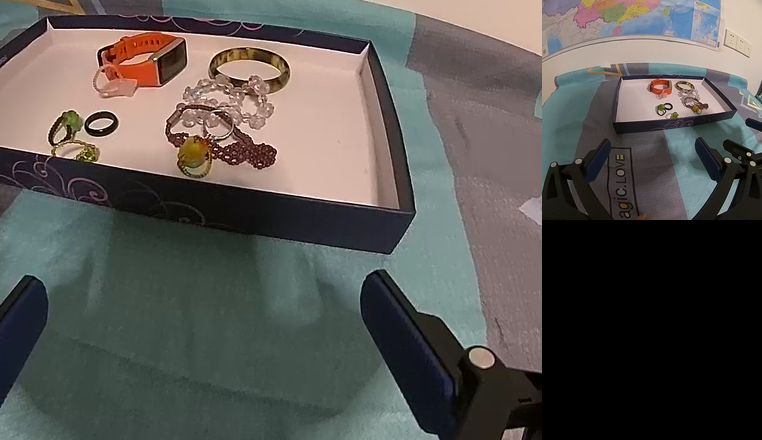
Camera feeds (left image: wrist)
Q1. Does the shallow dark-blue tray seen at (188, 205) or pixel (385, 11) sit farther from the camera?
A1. Pixel (385, 11)

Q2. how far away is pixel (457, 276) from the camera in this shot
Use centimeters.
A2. About 18.4 cm

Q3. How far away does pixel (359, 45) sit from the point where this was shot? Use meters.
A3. About 0.285 m

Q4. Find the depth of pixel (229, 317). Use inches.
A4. About 6.2 in

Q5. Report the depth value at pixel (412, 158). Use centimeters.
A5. About 23.9 cm

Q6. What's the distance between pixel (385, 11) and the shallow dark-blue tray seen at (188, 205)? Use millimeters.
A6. About 286 mm

